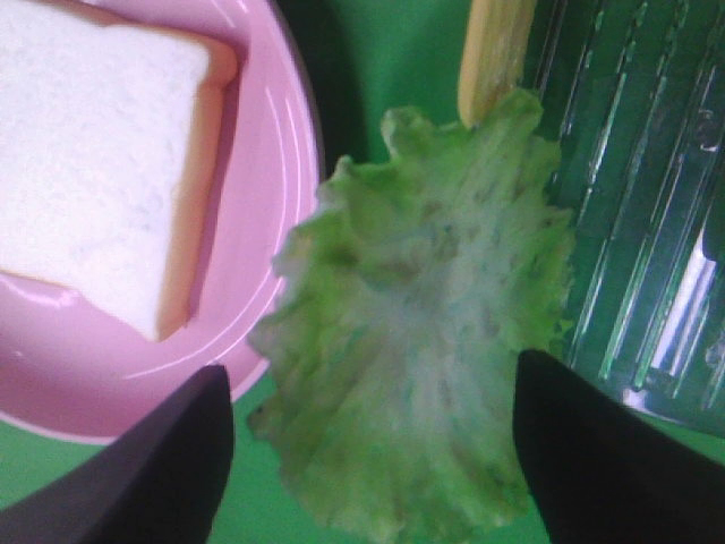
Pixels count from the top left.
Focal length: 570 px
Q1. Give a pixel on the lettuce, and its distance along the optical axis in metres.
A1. (419,339), 0.143 m

